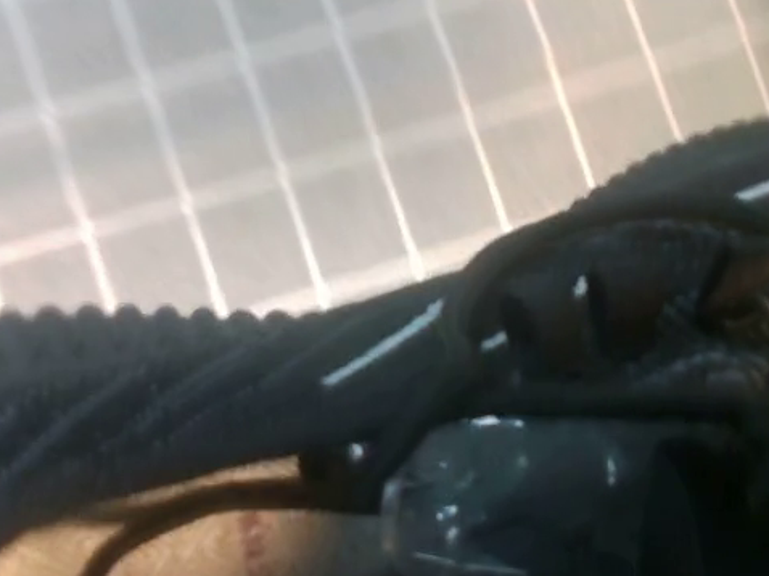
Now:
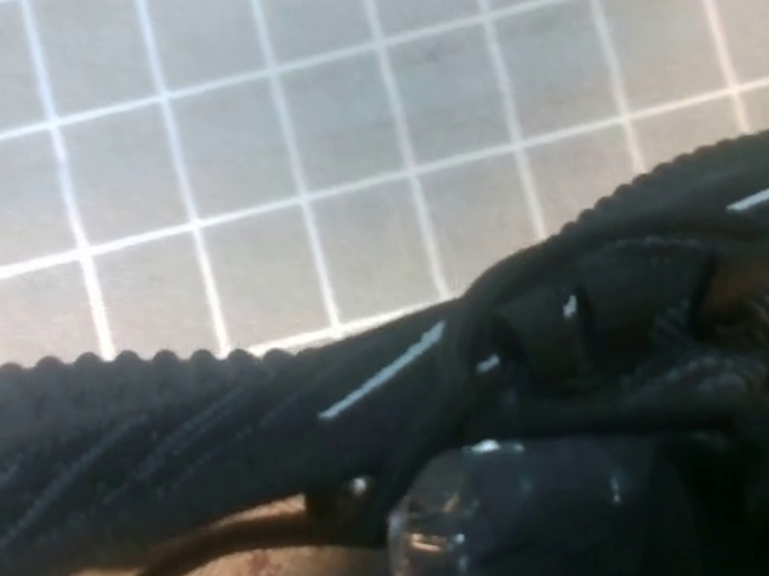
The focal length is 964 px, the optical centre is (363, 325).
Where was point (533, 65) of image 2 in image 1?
[480, 44]
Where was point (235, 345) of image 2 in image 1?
[235, 306]
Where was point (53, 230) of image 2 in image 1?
[53, 208]
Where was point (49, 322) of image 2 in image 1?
[54, 295]
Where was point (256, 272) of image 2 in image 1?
[244, 240]
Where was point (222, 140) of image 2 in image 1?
[205, 122]
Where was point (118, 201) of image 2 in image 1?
[112, 181]
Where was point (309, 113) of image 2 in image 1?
[283, 94]
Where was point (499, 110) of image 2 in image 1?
[453, 85]
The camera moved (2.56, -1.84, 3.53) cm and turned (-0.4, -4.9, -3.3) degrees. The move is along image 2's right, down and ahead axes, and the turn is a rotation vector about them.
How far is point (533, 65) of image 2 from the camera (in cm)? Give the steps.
In image 1: (480, 44)
Lens distortion: small
Without the rotation = (480, 44) rotated by (0.4, 4.9, 3.3) degrees = (582, 42)
Shift in x = 582 - 533 = 49 px
Pixels from centre = 582 - 363 = 219 px
Depth = (focal length · move right - pixels from centre · move ahead) / shift = (964 · 2.56 - 219 · 3.53) / 49 = (2467.84 - 773.07) / 49 = 1694.77 / 49 = 34.6 cm
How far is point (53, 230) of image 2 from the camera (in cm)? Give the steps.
In image 1: (53, 208)
Lens distortion: small
Without the rotation = (53, 208) rotated by (0.4, 4.9, 3.3) degrees = (149, 189)
Shift in x = 149 - 53 = 96 px
Pixels from centre = 149 - 363 = -214 px
Depth = (focal length · move right - pixels from centre · move ahead) / shift = (964 · 2.56 - (-214) · 3.53) / 96 = (2467.84 - (-755.42)) / 96 = 3223.26 / 96 = 33.6 cm
